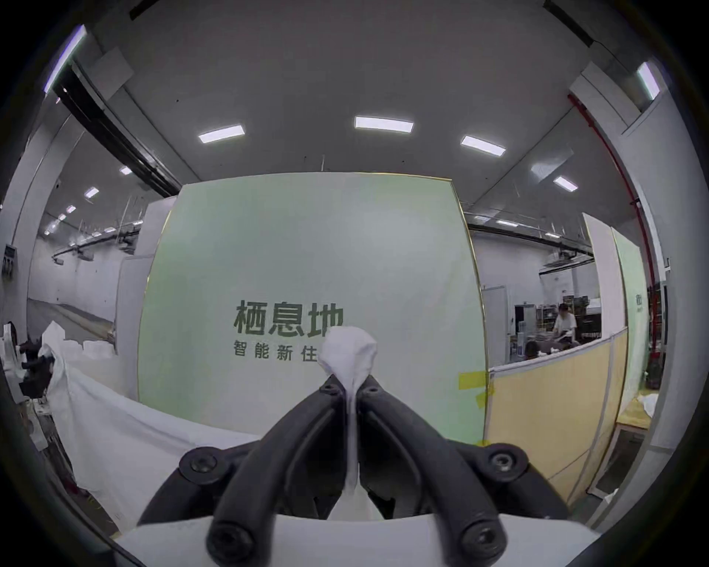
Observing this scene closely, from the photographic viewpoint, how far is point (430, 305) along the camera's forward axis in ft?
1.841

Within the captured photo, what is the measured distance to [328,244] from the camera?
597 millimetres

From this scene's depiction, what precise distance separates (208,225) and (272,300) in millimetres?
377

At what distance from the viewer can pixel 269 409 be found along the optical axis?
0.450 meters

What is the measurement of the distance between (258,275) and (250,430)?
0.436m

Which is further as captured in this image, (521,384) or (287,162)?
(287,162)

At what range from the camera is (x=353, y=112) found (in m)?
3.019

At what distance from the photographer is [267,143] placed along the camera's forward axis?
11.711 feet

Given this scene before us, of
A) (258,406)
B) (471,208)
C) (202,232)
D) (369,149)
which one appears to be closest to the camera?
(258,406)

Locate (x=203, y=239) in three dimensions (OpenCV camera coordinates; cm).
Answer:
(-50.5, -14.8, 57.5)

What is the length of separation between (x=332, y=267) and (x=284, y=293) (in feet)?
0.493

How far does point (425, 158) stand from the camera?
13.030 ft

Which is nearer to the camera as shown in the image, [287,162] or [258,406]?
[258,406]

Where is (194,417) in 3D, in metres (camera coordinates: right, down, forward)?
(-0.467, 0.388, 0.408)

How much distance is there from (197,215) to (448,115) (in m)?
4.353

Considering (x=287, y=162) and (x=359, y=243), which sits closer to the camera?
(x=359, y=243)

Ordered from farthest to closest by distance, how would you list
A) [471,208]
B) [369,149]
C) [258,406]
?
[471,208], [369,149], [258,406]

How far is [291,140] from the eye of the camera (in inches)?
141.36

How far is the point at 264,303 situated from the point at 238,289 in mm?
93

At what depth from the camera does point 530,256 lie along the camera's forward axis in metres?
6.240

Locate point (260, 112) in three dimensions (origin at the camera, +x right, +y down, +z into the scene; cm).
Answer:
(-178.4, -323.8, 282.3)

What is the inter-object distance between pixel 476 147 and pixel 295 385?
514.5cm

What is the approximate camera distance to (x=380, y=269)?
58.4cm
